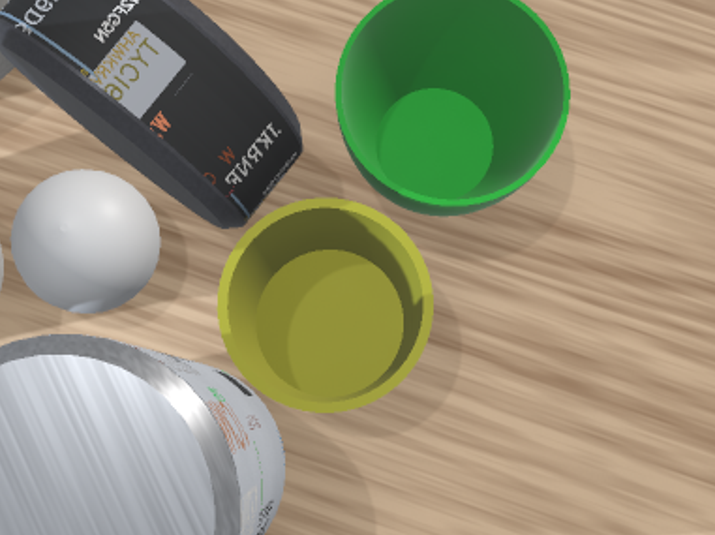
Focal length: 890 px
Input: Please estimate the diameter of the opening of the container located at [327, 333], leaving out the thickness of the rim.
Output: 50 mm
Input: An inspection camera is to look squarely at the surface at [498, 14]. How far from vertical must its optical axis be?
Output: 86°
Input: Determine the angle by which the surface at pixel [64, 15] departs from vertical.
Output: 73°
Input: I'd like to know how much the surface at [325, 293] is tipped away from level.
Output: 0°
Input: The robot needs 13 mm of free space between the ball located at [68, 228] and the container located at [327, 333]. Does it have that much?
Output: yes
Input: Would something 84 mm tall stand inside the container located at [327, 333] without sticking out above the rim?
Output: no
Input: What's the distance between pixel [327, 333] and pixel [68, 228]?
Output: 85 mm
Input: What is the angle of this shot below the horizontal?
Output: 81°
